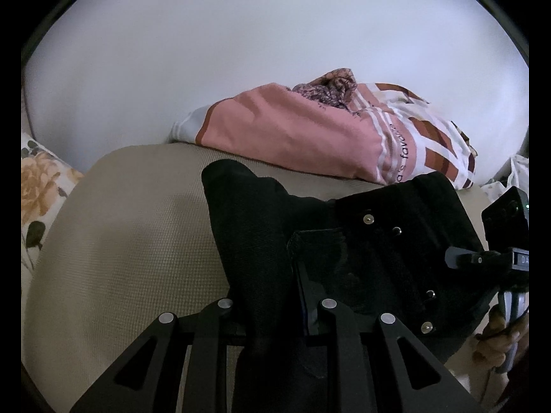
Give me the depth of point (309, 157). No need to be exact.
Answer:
The depth of point (309, 157) is 10 inches.
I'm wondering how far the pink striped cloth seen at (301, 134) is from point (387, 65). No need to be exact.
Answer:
The distance separating point (387, 65) and the pink striped cloth seen at (301, 134) is roughly 12 inches.
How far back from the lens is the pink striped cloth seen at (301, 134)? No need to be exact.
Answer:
The distance from the camera to the pink striped cloth seen at (301, 134) is 10 inches.
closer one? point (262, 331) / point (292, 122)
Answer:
Of point (262, 331) and point (292, 122), nearest the camera position is point (262, 331).
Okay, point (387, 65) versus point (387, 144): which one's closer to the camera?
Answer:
Of point (387, 65) and point (387, 144), the lower depth value goes to point (387, 144).
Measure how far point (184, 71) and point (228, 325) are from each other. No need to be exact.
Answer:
A string stretched from point (184, 71) to point (228, 325) would measure 16 inches.
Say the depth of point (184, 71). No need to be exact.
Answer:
From the viewpoint of this photo, point (184, 71) is 11 inches away.
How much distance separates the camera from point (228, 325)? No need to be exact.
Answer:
Point (228, 325) lies at roughly 3 inches from the camera.
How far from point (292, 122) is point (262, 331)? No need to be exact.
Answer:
A straight line from point (262, 331) to point (292, 122) would be 10 inches long.
